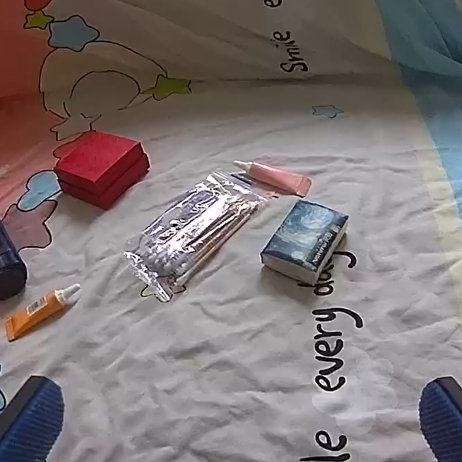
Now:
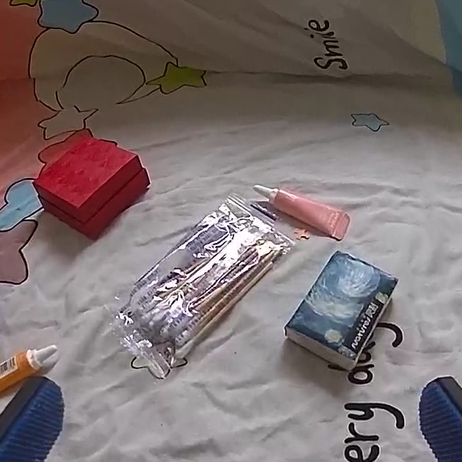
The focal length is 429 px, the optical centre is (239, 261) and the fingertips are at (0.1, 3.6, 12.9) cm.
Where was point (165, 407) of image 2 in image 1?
[169, 321]
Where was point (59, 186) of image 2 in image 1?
[77, 168]
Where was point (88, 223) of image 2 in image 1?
[102, 195]
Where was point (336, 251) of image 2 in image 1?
[299, 200]
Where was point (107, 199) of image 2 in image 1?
[117, 177]
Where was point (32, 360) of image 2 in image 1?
[59, 297]
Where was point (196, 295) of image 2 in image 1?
[191, 238]
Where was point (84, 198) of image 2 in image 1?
[99, 175]
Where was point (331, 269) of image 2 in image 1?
[295, 212]
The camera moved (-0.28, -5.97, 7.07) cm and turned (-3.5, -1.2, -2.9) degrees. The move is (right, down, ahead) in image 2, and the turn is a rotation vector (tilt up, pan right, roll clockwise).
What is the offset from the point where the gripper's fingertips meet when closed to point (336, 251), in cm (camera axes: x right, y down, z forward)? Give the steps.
In image 1: (299, 200)
Lens distortion: small
Without the rotation = (299, 200) rotated by (3.5, 1.2, 2.9) degrees = (313, 176)
Disparity in y = 176 - 251 = -75 px
Pixels from centre = 176 - 261 = -85 px
Depth = (focal length × move down - pixels from centre × move ahead) / disparity = (429 × (-5.97) - (-85) × 7.07) / (-75) = (-2561.13 - (-600.95)) / (-75) = -1960.18 / (-75) = 26.1 cm
Right of the camera = (x - centre x) × depth / focal length = (336 - 239) × 26.1 / 429 = 5.9 cm
Down from the camera = (y - centre y) × depth / focal length = (251 - 261) × 26.1 / 429 = -0.6 cm
Offset = (right, down, depth) - fingertips = (5.9, -0.6, 26.1) - (0.1, 3.6, 12.9) = (5.8, -4.2, 13.2) cm
Between the fingers? no
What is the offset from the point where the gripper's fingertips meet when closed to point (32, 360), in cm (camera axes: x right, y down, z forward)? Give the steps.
In image 1: (59, 297)
Lens distortion: too large to triangulate
Depth ≈ 24.3 cm
Right of the camera ≈ -13.0 cm
Down from the camera ≈ 6.3 cm
Offset = (right, down, depth) - fingertips = (-13.0, 6.3, 24.3) - (0.1, 3.6, 12.9) = (-13.1, 2.7, 11.4) cm
Between the fingers? no
